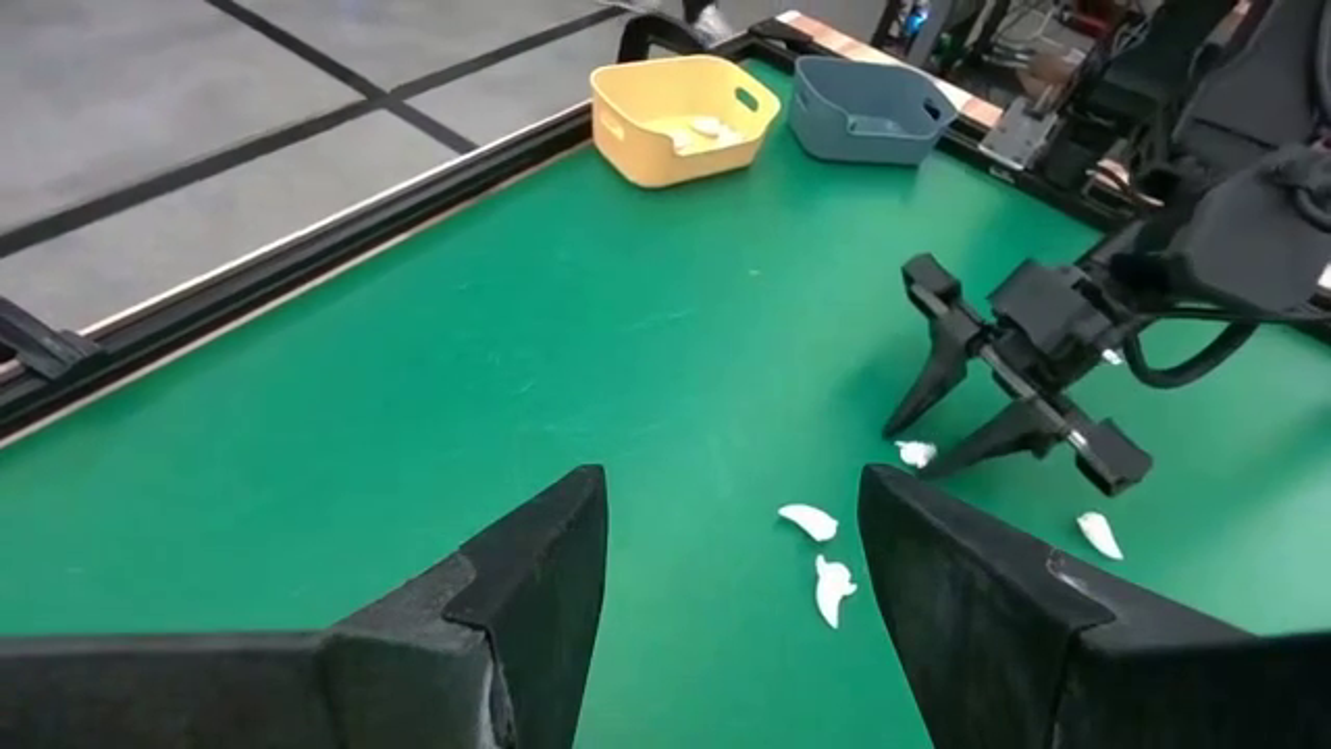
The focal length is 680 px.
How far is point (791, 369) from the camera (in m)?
0.470
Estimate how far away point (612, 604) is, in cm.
33.7
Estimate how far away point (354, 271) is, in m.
0.442
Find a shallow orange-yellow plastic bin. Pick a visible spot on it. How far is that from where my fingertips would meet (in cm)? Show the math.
Where the fingertips would meet: at (734, 498), depth: about 11.0 cm
Shallow orange-yellow plastic bin: at (687, 111), depth: about 64.2 cm
Forward = object depth - fingertip depth = 64.2 - 11.0 = 53.2 cm
Right of the fingertips: about 0.5 cm
Down from the fingertips: about -27.6 cm
Distance = sqrt(forward^2 + right^2 + down^2) = sqrt(53.2^2 + 0.5^2 + (-27.6)^2) = 59.9 cm
